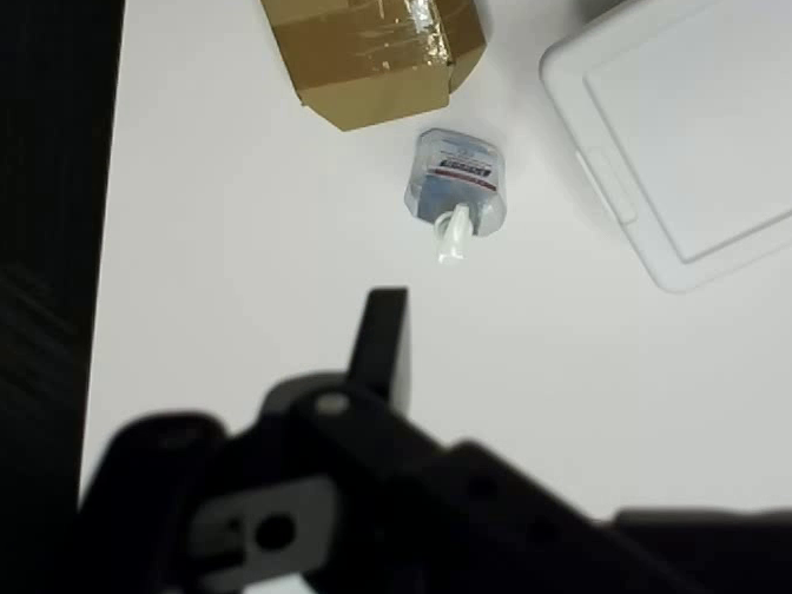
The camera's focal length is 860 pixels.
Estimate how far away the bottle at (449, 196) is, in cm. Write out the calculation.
Physical size ≈ 7.0 cm
Edges: (406, 196), (503, 196)
Size in the image = 503 − 406 = 97 px
Depth = focal length × physical size ÷ size in the image = 860 × 7.0 ÷ 97 = 62.1 cm
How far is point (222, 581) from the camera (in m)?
0.112
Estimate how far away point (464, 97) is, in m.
0.688
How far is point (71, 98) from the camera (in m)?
1.476
